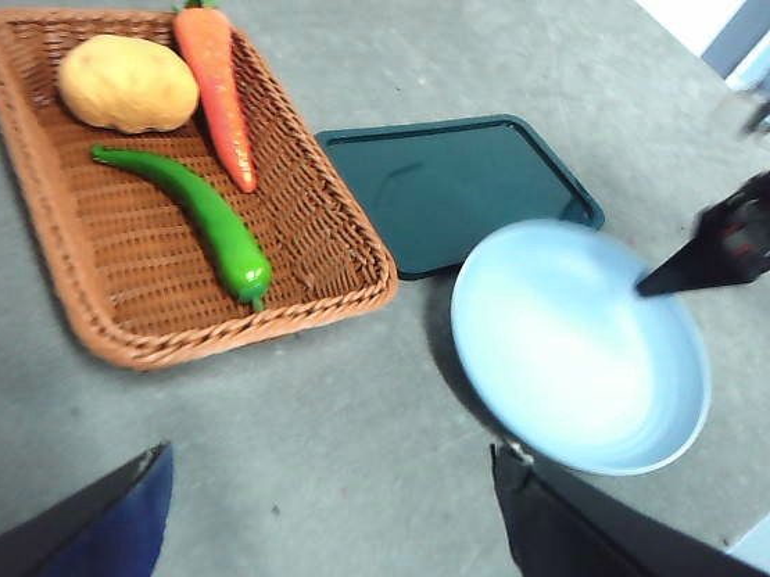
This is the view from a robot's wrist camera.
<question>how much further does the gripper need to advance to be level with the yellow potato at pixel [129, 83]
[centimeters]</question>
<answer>33.6</answer>
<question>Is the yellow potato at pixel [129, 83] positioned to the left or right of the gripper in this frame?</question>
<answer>left</answer>
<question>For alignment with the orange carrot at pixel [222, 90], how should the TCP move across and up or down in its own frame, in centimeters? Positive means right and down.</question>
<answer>(-8.1, -7.6)</answer>
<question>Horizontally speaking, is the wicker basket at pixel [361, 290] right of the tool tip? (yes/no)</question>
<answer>yes</answer>
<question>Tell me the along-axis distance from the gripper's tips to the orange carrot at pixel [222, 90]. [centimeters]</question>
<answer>37.0</answer>
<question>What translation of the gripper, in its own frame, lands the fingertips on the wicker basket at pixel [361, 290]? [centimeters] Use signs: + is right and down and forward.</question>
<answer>(1.5, 3.6, 24.8)</answer>
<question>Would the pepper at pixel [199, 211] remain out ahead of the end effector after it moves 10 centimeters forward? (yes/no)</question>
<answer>yes</answer>
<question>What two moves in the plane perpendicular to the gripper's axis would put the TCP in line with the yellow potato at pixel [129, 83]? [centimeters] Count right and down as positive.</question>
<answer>(-13.7, -8.0)</answer>
